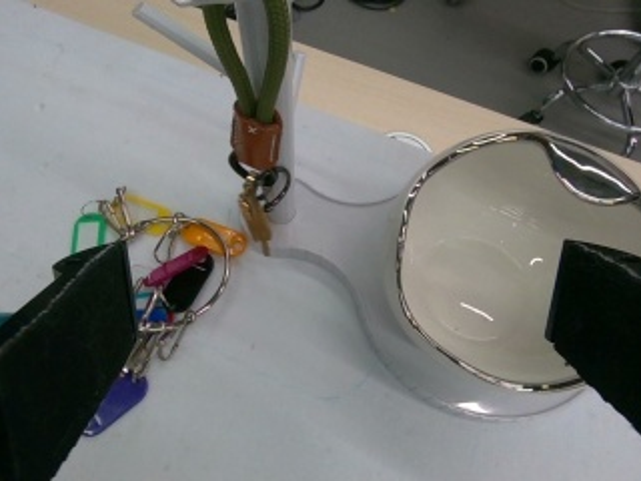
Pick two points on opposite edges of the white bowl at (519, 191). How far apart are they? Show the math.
Actual size ≈ 15.7 cm
Opposite edges: (413, 386), (602, 157)
Size in the image = √((602 − 413)² + (386 − 157)²) = 297 px
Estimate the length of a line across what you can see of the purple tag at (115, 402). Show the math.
Actual size ≈ 4.5 cm
Opposite edges: (85, 433), (141, 377)
Size in the image = √((141 − 85)² + (433 − 377)²) = 79 px
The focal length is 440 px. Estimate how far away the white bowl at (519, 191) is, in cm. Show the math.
Depth = focal length × actual size ÷ size in the image = 440 × 15.7 ÷ 297 = 23.3 cm
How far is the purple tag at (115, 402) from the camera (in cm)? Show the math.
Depth = focal length × actual size ÷ size in the image = 440 × 4.5 ÷ 79 = 25.1 cm
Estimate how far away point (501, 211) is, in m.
0.260
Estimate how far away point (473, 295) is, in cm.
27.8
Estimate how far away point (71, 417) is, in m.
0.068
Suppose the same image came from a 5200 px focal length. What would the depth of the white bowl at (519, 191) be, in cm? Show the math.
Depth = focal length × actual size ÷ size in the image = 5200 × 15.7 ÷ 297 = 274.9 cm
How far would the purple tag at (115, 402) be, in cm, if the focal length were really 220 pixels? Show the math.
Depth = focal length × actual size ÷ size in the image = 220 × 4.5 ÷ 79 = 12.5 cm
